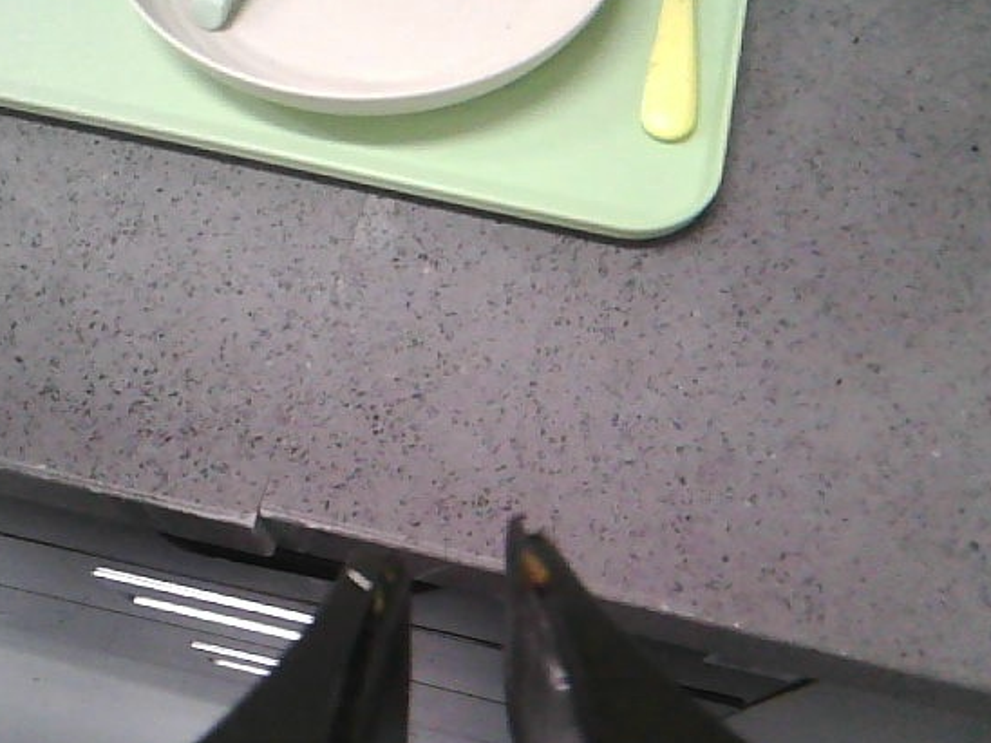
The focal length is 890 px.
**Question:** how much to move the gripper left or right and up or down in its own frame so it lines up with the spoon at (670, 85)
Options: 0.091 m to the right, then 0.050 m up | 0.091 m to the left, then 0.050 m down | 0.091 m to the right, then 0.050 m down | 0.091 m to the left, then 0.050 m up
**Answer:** 0.091 m to the right, then 0.050 m up

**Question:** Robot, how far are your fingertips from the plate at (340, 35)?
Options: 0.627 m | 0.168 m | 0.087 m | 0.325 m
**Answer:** 0.325 m

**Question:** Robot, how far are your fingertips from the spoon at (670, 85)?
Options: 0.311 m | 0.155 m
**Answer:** 0.311 m

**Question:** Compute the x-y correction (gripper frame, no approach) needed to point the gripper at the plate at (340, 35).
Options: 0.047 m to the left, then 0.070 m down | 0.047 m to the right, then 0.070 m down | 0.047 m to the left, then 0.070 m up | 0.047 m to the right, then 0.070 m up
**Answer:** 0.047 m to the left, then 0.070 m up

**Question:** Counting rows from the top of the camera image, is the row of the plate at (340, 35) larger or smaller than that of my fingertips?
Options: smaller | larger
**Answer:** smaller

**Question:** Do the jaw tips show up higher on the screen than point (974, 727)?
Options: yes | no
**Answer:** yes

